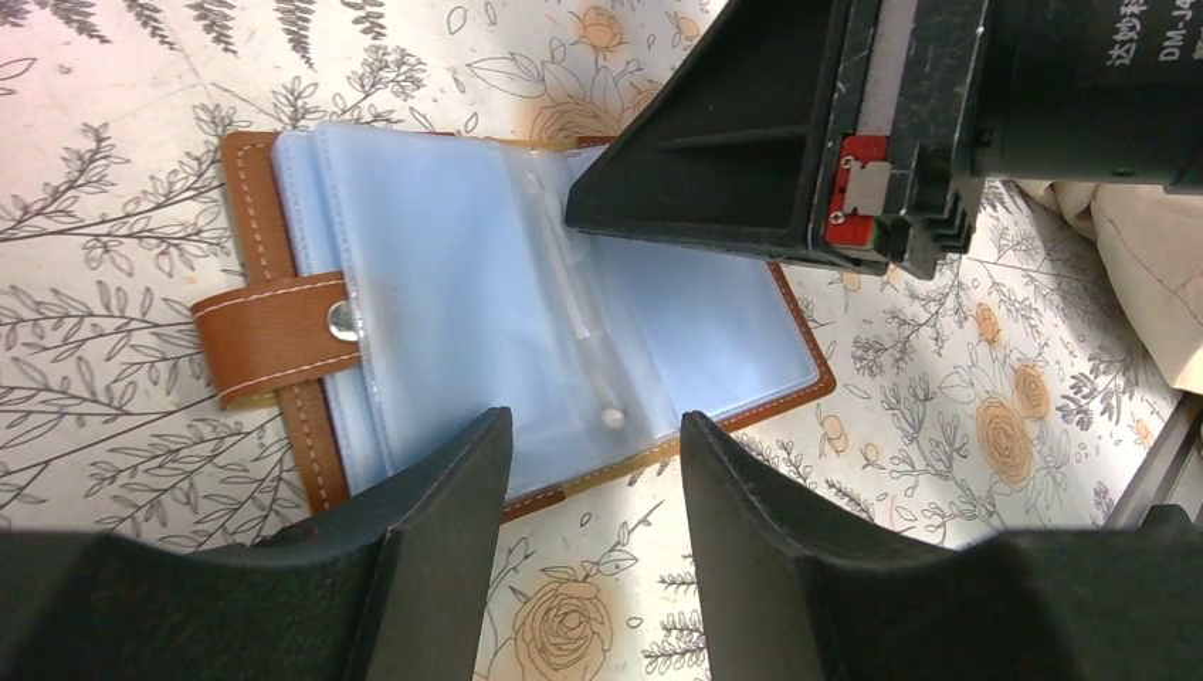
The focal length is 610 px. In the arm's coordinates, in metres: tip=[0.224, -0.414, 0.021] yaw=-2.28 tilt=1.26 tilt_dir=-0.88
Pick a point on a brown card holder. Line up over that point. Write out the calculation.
Brown card holder: pixel (273, 348)
Going straight down, the gripper lands at: (566, 435)
Error right in the picture ~ -0.072 m
Error up in the picture ~ 0.010 m
Picture right, in the arm's axes = (cos(yaw), sin(yaw)) = (cos(-2.28), sin(-2.28)) = (-0.651, -0.759)
Picture up, in the arm's axes = (-sin(yaw), cos(yaw)) = (0.759, -0.651)
Move = error right * picture right + error up * picture up = -0.072 * (-0.651, -0.759) + 0.010 * (0.759, -0.651) = (0.054, 0.048) m
New position = tip + move = (0.224, -0.414) + (0.054, 0.048) = (0.278, -0.366) m
Distance to move = sqrt(0.054**2 + 0.048**2) = 0.072 m
Lined up before moving (within 0.02 m)? 0.072 >= 0.02, so no
